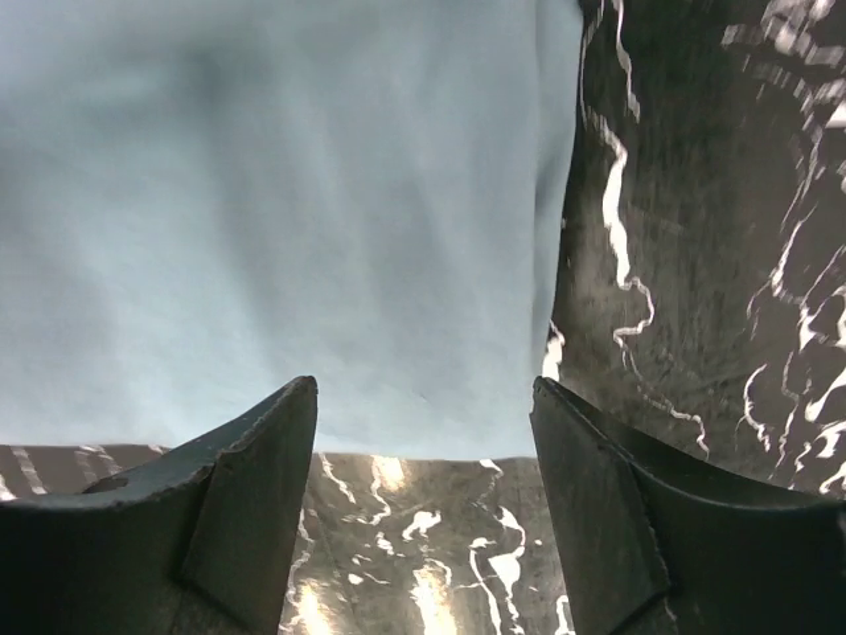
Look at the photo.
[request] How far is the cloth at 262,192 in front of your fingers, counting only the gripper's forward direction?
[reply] 7.0 centimeters forward.
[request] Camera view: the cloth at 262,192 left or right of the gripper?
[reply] Pretty sure it's left.
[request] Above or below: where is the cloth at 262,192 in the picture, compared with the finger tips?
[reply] In the picture, the cloth at 262,192 is above the finger tips.
